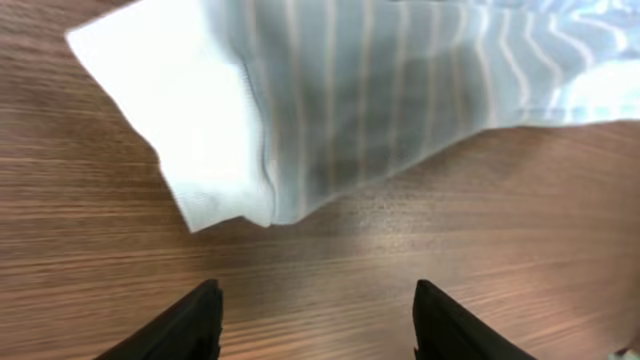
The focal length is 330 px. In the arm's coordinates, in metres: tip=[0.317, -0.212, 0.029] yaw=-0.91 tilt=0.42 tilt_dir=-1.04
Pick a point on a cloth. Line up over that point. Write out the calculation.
Cloth: pixel (290, 98)
Going straight down, the gripper lands at: (275, 218)
Error right in the picture ≈ 0.007 m
Error up in the picture ≈ 0.046 m
Picture right, in the arm's axes = (cos(yaw), sin(yaw)) = (cos(-0.91), sin(-0.91)) = (0.614, -0.790)
Picture up, in the arm's axes = (-sin(yaw), cos(yaw)) = (0.790, 0.614)
Move = error right × picture right + error up × picture up = 0.007 × (0.614, -0.790) + 0.046 × (0.790, 0.614) = (0.041, 0.023) m
Target = tip + move = (0.317, -0.212) + (0.041, 0.023) = (0.358, -0.189) m
Distance to move = √(0.041² + 0.023²) = 0.047 m
Lined up already (within 0.02 m)? 0.047 ≥ 0.02, so no
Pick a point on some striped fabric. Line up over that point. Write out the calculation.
Striped fabric: pixel (385, 78)
Going straight down, the gripper lands at: (275, 218)
Error right in the picture ≈ 0.043 m
Error up in the picture ≈ 0.051 m
Picture right, in the arm's axes = (cos(yaw), sin(yaw)) = (cos(-0.91), sin(-0.91)) = (0.614, -0.790)
Picture up, in the arm's axes = (-sin(yaw), cos(yaw)) = (0.790, 0.614)
Move = error right × picture right + error up × picture up = 0.043 × (0.614, -0.790) + 0.051 × (0.790, 0.614) = (0.067, -0.003) m
Target = tip + move = (0.317, -0.212) + (0.067, -0.003) = (0.384, -0.215) m
Distance to move = √(0.067² + (-0.003)²) = 0.067 m
Lined up already (within 0.02 m)? 0.067 ≥ 0.02, so no
